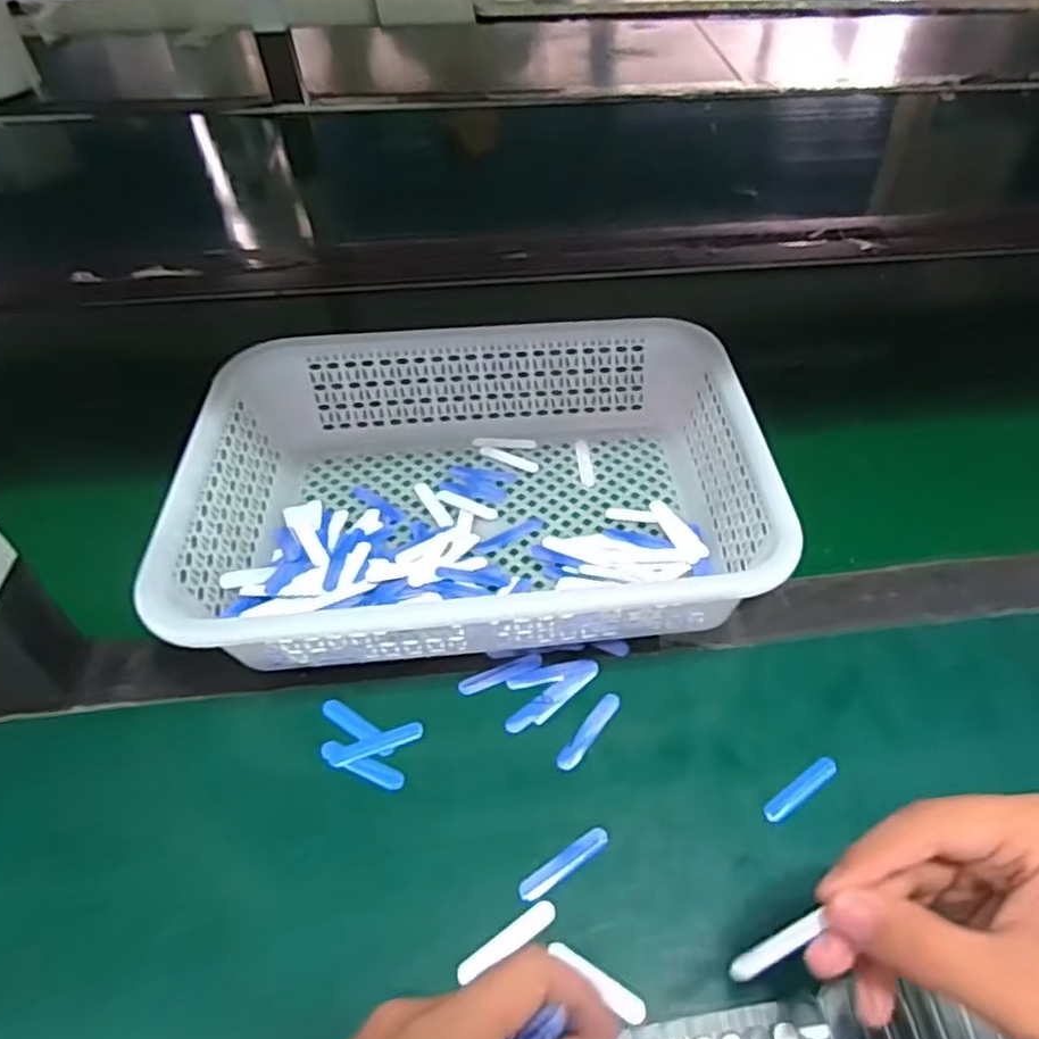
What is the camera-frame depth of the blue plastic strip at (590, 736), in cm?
43.0
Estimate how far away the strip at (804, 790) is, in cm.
41.3
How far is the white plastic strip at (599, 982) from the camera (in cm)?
34.7
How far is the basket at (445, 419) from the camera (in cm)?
51.1
